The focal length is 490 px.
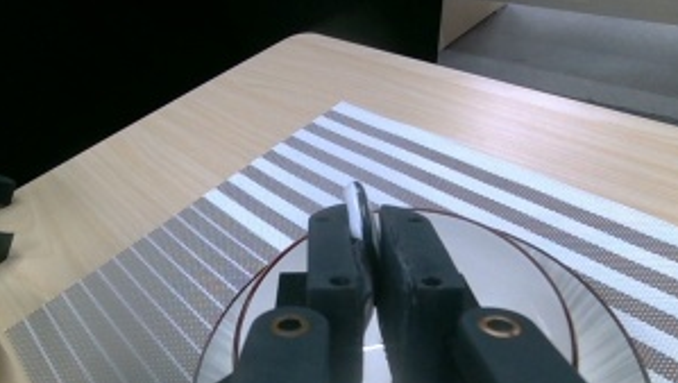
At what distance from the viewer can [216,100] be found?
0.474m

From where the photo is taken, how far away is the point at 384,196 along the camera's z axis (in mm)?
332

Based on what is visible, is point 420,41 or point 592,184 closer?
point 592,184

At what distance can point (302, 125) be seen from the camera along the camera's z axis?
0.416m

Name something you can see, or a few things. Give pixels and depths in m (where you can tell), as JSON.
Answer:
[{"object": "woven placemat", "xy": [568, 236], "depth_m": 0.281}, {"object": "white ceramic spoon", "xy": [357, 211]}]

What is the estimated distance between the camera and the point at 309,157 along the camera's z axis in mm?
378

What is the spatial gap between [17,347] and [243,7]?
4.438 ft

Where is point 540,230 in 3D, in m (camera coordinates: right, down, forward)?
(0.116, 0.023, 0.288)

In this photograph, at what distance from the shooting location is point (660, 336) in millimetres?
228

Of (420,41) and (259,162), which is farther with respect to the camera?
(420,41)

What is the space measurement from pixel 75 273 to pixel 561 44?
1873 mm

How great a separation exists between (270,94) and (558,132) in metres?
0.251

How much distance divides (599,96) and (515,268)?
5.137 feet

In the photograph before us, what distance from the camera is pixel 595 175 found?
1.039 ft

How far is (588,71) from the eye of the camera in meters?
1.650

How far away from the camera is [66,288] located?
0.310 m

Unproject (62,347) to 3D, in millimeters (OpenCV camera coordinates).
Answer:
(-160, 90, 273)

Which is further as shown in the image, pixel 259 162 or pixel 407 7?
pixel 407 7
